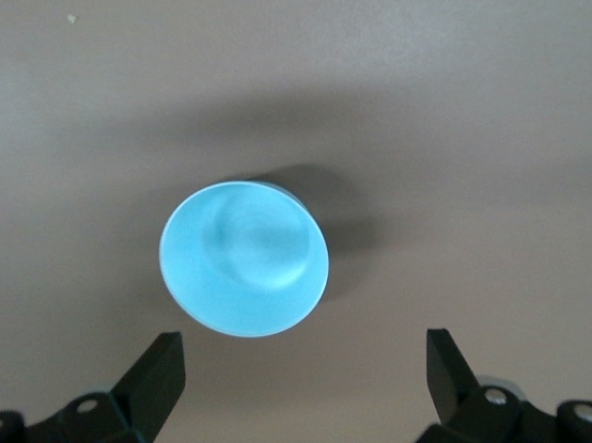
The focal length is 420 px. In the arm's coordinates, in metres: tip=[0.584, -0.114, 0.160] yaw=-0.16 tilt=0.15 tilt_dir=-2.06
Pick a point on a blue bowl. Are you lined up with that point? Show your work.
Blue bowl: at (245, 259)
Spot straight below the gripper: (327, 209)
Offset right in the picture ≈ -0.068 m
Offset up in the picture ≈ -0.043 m
Picture right, in the arm's axes = (cos(yaw), sin(yaw)) = (cos(-0.16), sin(-0.16)) = (0.987, -0.159)
Picture up, in the arm's axes = (-sin(yaw), cos(yaw)) = (0.159, 0.987)
Move = offset right × picture right + offset up × picture up = -0.068 × (0.987, -0.159) + (-0.043) × (0.159, 0.987) = (-0.074, -0.032) m
Goal = tip + move = (0.584, -0.114) + (-0.074, -0.032) = (0.510, -0.146) m
Distance to move = √((-0.074)² + (-0.032)²) = 0.081 m
Lined up (within 0.02 m)? 0.081 ≥ 0.02, so no
